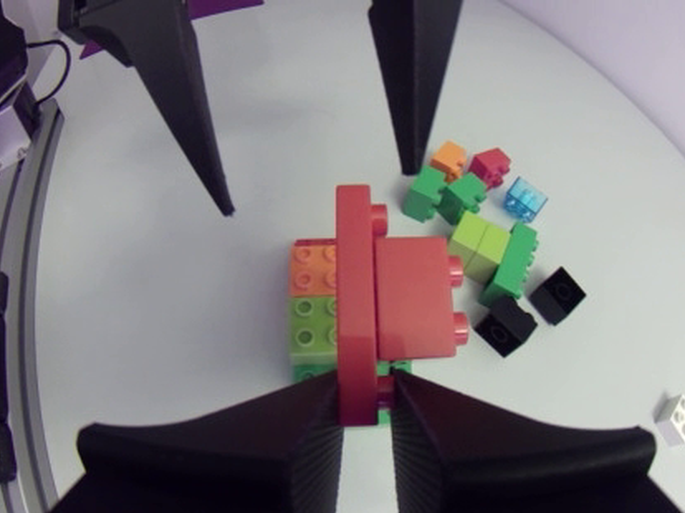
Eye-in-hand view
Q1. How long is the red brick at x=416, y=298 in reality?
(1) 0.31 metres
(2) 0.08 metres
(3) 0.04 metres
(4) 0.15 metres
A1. (3) 0.04 metres

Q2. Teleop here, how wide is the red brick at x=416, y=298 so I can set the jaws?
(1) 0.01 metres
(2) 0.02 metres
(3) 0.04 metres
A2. (2) 0.02 metres

